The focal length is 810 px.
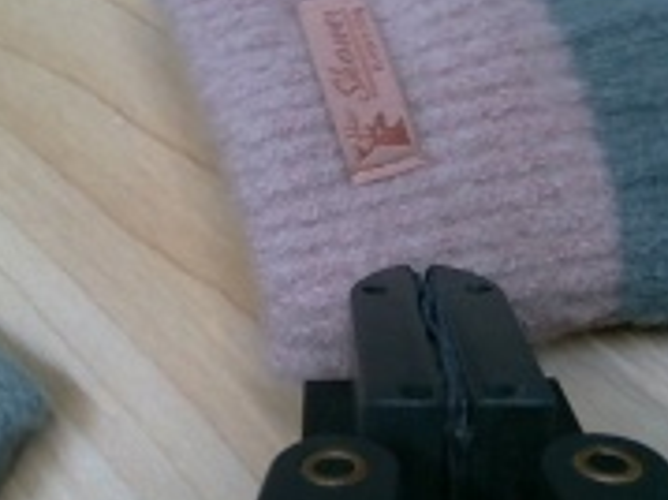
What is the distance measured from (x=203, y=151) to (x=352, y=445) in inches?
2.91

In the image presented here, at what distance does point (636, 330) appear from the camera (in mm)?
116

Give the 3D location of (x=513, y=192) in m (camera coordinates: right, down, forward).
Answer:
(0.026, -0.008, 0.116)

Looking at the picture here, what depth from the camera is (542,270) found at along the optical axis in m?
0.116

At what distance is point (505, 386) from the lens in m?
0.075

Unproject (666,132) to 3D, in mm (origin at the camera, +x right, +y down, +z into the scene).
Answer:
(48, -17, 117)

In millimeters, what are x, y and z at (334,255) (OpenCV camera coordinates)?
(0, 1, 106)

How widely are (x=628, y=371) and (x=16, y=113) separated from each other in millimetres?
108

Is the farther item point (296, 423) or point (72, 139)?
point (72, 139)

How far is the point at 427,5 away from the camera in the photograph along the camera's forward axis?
0.129 metres

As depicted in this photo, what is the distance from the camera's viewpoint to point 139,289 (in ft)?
0.420

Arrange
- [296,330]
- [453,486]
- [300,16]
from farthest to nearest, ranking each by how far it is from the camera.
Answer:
1. [300,16]
2. [296,330]
3. [453,486]

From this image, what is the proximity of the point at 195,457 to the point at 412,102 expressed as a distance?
0.062 m

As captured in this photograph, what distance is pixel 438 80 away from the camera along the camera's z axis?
124mm

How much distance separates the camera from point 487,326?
8.5cm

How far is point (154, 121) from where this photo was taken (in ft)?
0.449

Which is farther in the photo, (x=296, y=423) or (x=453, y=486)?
(x=296, y=423)

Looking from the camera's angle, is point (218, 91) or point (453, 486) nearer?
point (453, 486)

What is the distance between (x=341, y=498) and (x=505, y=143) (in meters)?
0.070

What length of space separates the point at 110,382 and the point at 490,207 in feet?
0.206

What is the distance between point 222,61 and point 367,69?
0.024 m

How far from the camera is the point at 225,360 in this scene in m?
0.123

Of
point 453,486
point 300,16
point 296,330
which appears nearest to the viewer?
point 453,486
